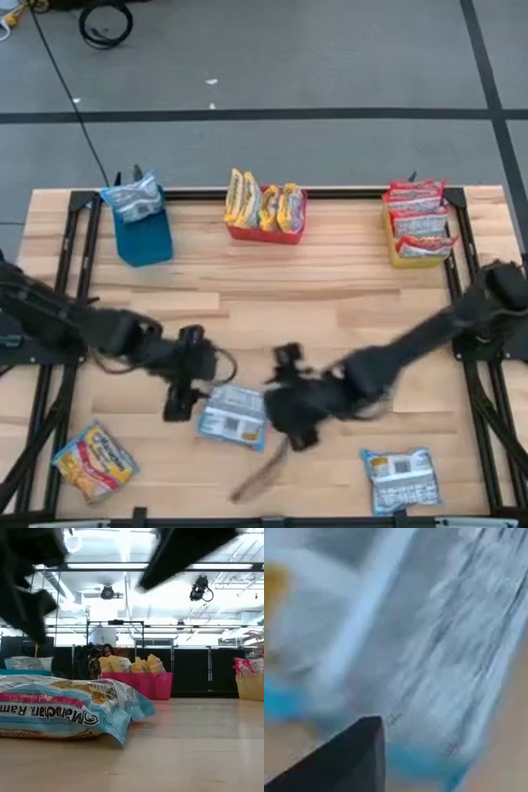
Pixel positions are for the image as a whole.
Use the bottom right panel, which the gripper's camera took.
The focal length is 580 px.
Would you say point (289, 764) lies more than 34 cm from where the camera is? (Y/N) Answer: N
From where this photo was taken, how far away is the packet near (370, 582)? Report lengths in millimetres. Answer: That's 201 mm.
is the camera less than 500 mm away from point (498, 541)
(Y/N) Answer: Y
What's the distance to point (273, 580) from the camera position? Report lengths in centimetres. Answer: Point (273, 580) sits about 20.0 cm away.
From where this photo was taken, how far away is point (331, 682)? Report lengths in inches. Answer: Close to 7.5 in.
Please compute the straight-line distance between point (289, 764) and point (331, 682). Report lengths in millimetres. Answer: It comes to 43 mm.
